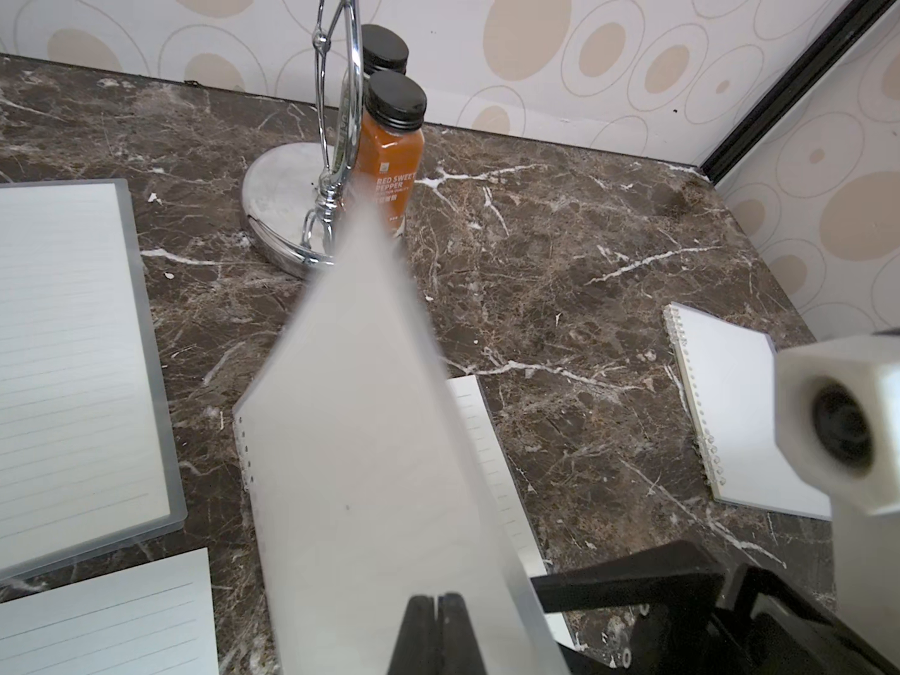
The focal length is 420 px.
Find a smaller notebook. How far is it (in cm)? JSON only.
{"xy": [725, 353], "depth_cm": 47.5}
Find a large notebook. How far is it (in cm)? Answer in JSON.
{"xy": [5, 453], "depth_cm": 23.7}
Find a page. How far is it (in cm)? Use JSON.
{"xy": [81, 669], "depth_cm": 20.9}
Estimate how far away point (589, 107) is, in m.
0.593
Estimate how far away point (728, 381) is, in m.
0.457
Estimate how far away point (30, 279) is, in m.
0.282
